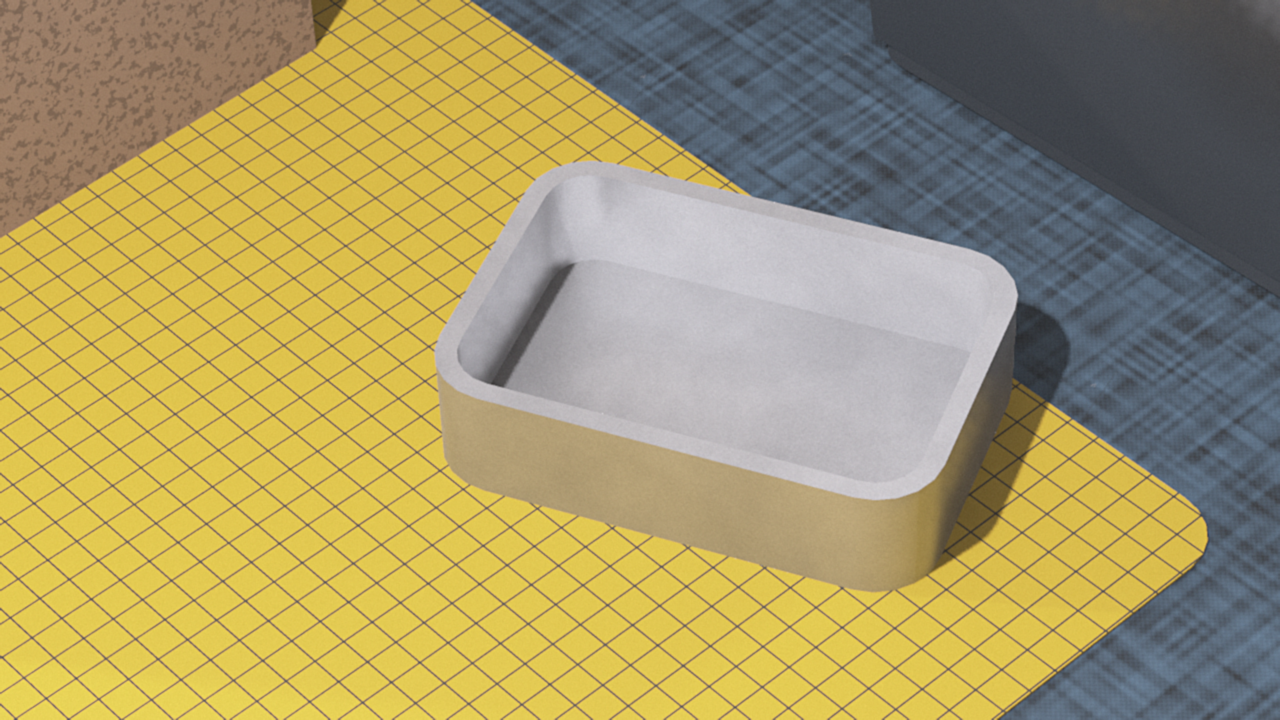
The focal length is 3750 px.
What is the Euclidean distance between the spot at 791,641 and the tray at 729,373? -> 92mm.
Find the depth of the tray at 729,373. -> 995mm.
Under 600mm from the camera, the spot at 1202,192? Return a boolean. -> False
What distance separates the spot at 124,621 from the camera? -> 943mm.
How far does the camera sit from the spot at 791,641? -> 932mm.
